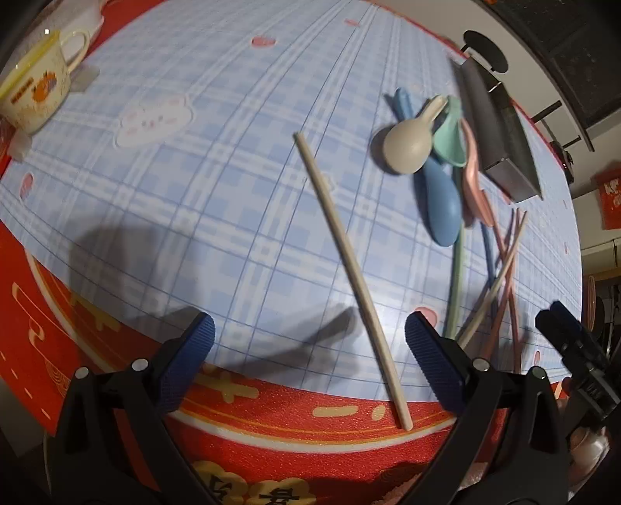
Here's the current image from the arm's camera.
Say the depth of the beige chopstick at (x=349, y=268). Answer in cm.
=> 14.5 cm
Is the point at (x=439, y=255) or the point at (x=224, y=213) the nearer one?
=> The point at (x=224, y=213)
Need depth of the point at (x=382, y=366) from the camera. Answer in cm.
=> 13.8 cm
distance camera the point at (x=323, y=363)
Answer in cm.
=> 13.1 cm
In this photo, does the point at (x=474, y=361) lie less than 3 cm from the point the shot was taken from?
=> No
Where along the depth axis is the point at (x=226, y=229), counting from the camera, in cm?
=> 13.2 cm
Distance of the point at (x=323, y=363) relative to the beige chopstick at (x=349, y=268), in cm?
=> 6.0 cm
